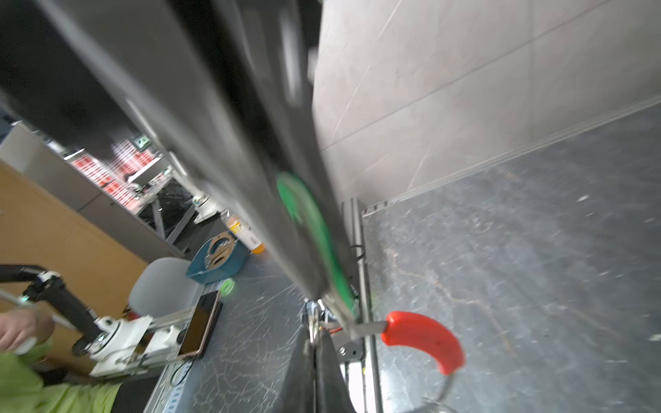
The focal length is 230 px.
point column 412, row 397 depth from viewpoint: 32.1 cm
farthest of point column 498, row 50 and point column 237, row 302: point column 237, row 302
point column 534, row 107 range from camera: 51.9 cm
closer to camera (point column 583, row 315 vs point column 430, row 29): point column 583, row 315
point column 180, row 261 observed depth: 106.9 cm
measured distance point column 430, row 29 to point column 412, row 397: 59.8 cm
